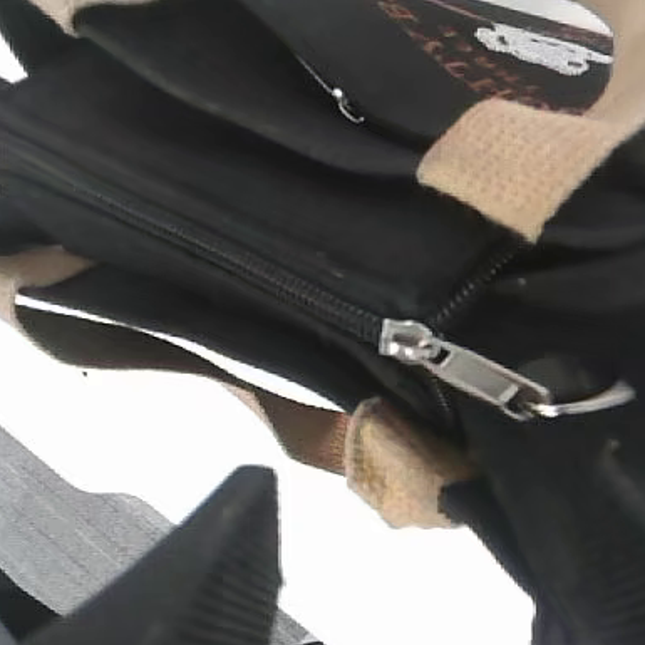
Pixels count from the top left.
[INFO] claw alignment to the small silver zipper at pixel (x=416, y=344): 2 mm left; 11 mm up.
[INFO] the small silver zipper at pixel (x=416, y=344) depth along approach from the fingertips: 41 mm.
